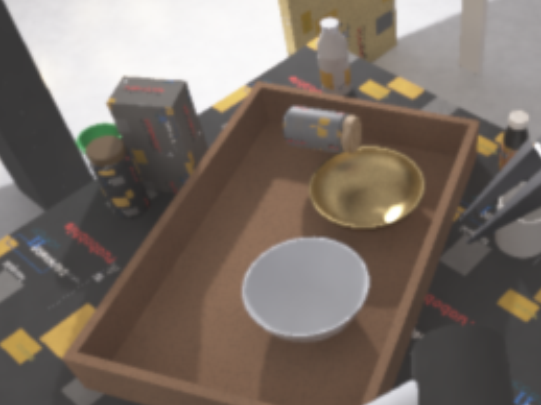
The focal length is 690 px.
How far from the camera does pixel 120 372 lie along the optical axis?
0.891 m

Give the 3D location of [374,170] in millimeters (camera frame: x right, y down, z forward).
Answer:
(174, -56, 1165)

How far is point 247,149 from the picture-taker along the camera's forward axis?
4.155 ft

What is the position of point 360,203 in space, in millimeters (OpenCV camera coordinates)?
(145, 0, 1133)

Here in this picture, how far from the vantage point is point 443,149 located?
1.185 m

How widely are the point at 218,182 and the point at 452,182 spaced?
387 mm

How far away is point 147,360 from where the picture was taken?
0.986 meters

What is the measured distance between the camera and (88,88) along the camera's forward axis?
112.70 inches

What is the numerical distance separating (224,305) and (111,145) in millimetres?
299

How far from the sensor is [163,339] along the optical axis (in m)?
1.007

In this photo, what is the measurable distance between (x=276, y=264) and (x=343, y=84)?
1.516 feet

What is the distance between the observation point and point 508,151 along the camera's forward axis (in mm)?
1080

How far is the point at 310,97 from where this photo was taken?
124.0cm
